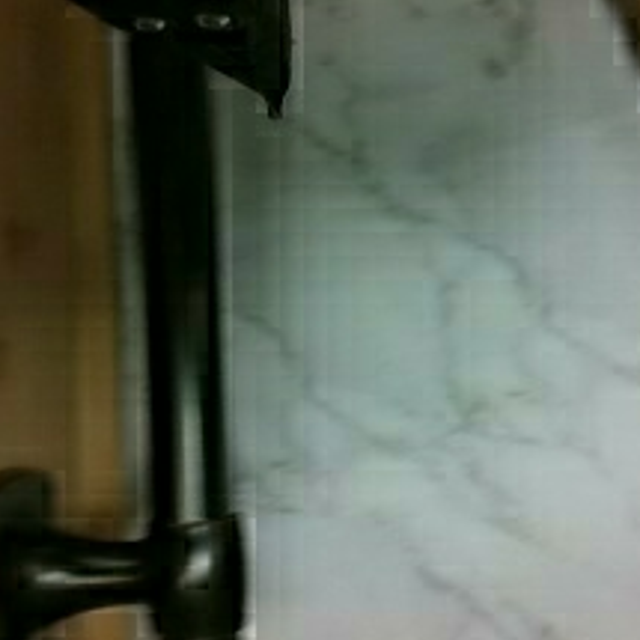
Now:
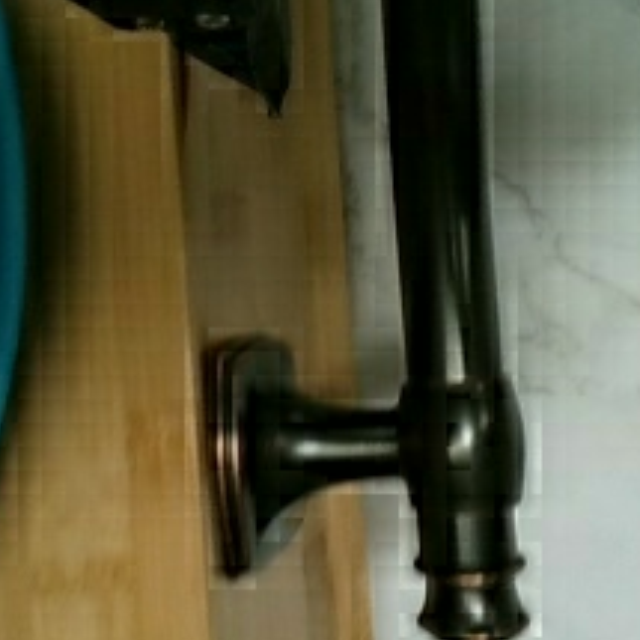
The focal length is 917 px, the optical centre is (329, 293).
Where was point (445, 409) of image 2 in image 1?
[184, 543]
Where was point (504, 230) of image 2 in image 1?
[261, 371]
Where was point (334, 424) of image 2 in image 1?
[87, 553]
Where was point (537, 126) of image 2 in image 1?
[294, 283]
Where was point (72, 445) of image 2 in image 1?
out of view
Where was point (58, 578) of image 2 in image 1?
out of view
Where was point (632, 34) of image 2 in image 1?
[373, 212]
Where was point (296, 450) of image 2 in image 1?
[47, 581]
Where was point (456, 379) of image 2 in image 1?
[194, 517]
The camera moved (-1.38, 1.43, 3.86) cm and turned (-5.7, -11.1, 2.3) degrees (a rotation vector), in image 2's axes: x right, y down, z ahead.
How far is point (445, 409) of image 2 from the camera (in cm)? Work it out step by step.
Match in image 1: (184, 543)
Lens distortion: small
Corrected for the turn = (184, 543) rotated by (5.7, 11.1, -2.3) degrees = (372, 447)
Shift in x = 372 - 445 = -73 px
Pixels from centre = 372 - 329 = 43 px
Depth = (focal length × move right - pixels from centre × move ahead) / shift = (917 × (-1.38) - 43 × 3.86) / (-73) = (-1265.46 - 165.98) / (-73) = -1431.44 / (-73) = 19.6 cm
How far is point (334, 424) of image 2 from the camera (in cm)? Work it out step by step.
Match in image 1: (87, 553)
Lens distortion: small
Corrected for the turn = (87, 553) rotated by (5.7, 11.1, -2.3) degrees = (282, 456)
Shift in x = 282 - 334 = -52 px
Pixels from centre = 282 - 329 = -47 px
Depth = (focal length × move right - pixels from centre × move ahead) / shift = (917 × (-1.38) - (-47) × 3.86) / (-52) = (-1265.46 - (-181.42)) / (-52) = -1084.04 / (-52) = 20.8 cm
